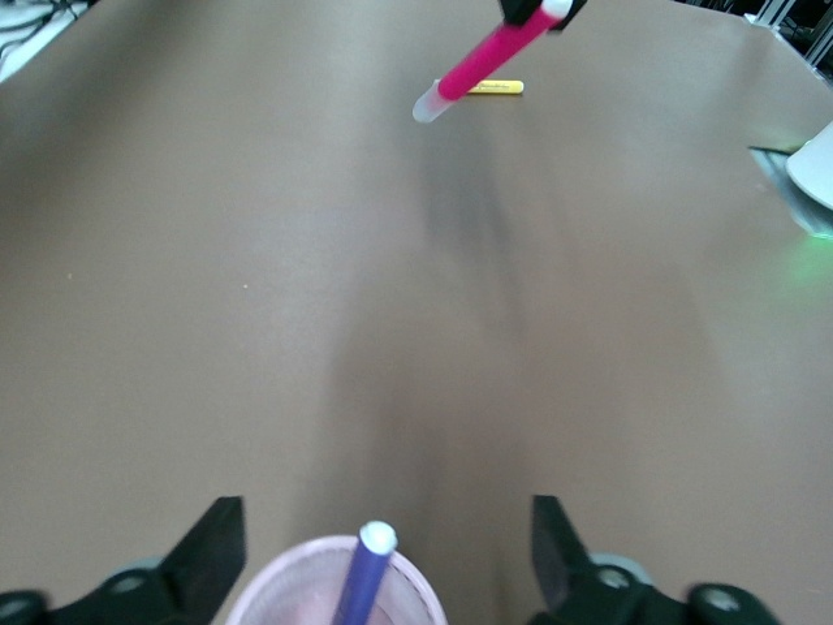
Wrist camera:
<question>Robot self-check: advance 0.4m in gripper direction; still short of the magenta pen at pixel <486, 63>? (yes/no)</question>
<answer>No.</answer>
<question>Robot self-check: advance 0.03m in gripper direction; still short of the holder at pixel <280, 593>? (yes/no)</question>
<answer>Yes.</answer>
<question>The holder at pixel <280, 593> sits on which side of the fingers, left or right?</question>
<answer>My answer: left.</answer>
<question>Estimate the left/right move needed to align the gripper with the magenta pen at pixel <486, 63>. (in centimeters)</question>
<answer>Close to 5.1cm to the right.</answer>
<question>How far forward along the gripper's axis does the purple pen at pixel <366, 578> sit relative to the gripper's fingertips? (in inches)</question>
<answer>0.3in forward.</answer>
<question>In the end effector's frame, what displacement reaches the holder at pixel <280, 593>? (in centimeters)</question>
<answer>Measured from the fingertips in gripper coordinates, the holder at pixel <280, 593> lies 5.2cm to the left, 6.5cm down and 5.3cm forward.</answer>
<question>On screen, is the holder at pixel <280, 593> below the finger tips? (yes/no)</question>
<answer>Yes.</answer>
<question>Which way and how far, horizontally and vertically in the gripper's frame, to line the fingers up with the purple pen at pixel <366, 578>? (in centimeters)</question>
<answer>The gripper should go 0.8cm to the left and 2.9cm down.</answer>
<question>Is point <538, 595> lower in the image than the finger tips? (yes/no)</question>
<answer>Yes.</answer>
